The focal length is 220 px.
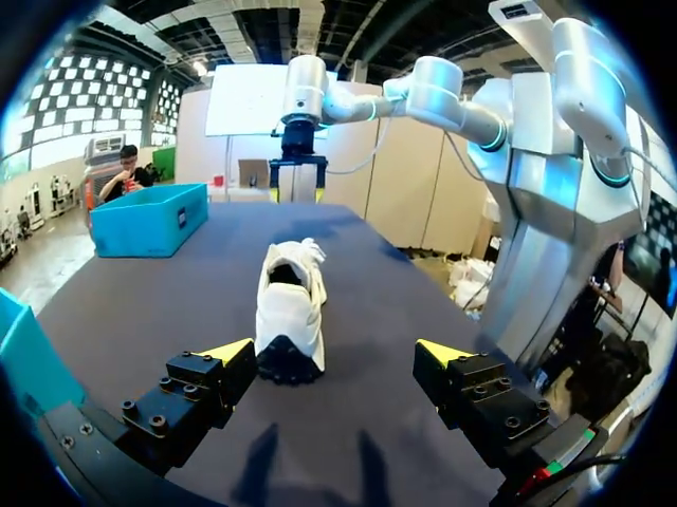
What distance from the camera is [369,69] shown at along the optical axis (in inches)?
158.47

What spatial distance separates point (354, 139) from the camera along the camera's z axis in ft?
6.651

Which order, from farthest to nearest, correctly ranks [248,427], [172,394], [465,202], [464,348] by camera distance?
[465,202]
[464,348]
[248,427]
[172,394]

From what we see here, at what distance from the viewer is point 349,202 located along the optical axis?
2330mm

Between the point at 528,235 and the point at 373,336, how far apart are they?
0.525 metres

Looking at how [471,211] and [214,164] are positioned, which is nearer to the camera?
[214,164]

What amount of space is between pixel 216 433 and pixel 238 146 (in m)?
2.237

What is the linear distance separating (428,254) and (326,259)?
253.4 centimetres

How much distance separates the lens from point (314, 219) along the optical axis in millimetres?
881

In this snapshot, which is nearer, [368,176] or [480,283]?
[480,283]

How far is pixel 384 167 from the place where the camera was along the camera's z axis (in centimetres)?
219.7

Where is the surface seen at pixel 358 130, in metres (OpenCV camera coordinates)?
(0.216, -1.291, 1.979)

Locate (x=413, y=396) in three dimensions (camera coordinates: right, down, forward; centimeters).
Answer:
(9.3, 16.8, 22.4)

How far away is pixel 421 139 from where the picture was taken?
209.1cm

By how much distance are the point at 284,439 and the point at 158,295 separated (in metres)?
0.343

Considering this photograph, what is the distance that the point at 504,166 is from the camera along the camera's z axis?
1.509 feet

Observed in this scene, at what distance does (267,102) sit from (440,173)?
2000mm

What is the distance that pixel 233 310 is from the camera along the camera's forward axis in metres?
0.333

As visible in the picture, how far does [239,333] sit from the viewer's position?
0.290 meters

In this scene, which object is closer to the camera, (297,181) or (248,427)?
(248,427)

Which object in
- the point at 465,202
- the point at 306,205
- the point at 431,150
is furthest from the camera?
the point at 465,202

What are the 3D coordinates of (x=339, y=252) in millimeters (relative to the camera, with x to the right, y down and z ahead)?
(6, -15, 600)

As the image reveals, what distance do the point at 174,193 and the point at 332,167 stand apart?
172.7cm
